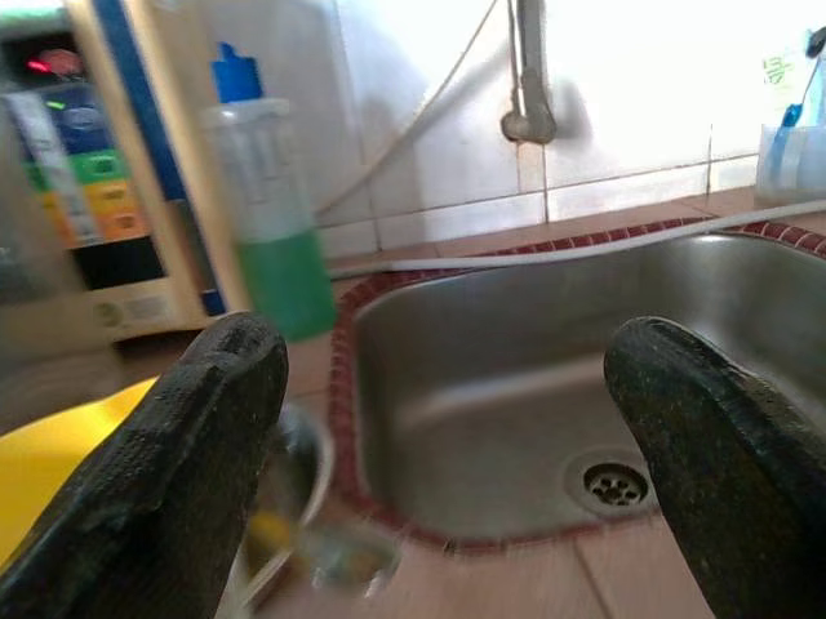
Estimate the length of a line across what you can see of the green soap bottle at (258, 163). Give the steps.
Physical size ≈ 20.1 cm
Edge pixels: (232, 48), (299, 339)
Size in the image = √((299 - 232)² + (339 - 48)²) = 299 px
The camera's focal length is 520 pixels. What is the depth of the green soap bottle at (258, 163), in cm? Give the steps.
Distance = focal length · physical size / size in the image = 520 · 20.1 / 299 = 35.0 cm
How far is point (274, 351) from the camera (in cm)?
9.2
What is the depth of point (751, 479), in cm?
6.5
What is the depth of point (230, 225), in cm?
36.0
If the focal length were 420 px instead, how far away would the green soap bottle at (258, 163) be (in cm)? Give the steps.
Distance = focal length · physical size / size in the image = 420 · 20.1 / 299 = 28.2 cm
